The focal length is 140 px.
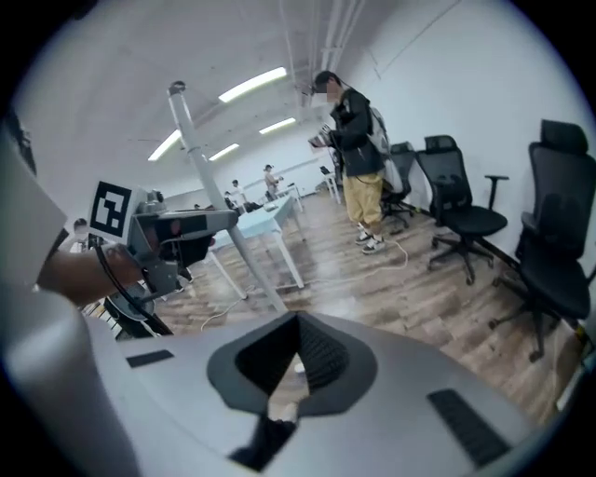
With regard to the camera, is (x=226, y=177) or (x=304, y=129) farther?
(x=226, y=177)

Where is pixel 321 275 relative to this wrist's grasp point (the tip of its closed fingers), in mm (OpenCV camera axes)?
(238, 297, 1323)

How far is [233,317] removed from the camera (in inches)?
50.36

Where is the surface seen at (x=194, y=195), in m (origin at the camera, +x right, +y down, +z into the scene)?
(-4.204, -1.860, 4.700)

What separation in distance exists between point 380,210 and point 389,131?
5.551 ft

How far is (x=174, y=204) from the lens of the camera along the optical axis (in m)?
3.885

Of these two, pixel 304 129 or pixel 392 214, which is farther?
pixel 304 129

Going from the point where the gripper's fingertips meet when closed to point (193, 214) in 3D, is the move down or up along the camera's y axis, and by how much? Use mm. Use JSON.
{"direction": "up", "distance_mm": 85}

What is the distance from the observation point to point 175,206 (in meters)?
3.936

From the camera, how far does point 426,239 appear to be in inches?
49.06

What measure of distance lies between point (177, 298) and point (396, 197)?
3.761 meters

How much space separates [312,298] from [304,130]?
5.947m

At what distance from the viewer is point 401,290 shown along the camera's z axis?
36.33 inches

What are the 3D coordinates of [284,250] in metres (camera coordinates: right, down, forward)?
(-0.125, 0.070, 1.160)

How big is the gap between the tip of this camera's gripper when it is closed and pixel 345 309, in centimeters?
105.9

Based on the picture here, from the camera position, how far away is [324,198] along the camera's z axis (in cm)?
447.9

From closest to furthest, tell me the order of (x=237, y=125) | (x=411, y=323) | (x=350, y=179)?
(x=411, y=323)
(x=350, y=179)
(x=237, y=125)

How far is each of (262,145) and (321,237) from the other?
4.839 meters

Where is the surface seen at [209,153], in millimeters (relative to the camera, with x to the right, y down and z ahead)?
(-3319, -3251, 4140)

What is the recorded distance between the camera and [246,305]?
4.558 feet

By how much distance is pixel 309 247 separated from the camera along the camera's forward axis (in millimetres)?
2048

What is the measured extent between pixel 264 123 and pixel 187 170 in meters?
3.175

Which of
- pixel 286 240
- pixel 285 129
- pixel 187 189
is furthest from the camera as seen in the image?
pixel 285 129

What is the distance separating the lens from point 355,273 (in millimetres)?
1282

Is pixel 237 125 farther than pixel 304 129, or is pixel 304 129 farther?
pixel 304 129

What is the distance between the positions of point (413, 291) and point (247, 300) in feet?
5.204

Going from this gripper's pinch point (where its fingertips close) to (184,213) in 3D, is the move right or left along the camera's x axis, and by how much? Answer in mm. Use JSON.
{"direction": "left", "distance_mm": 128}
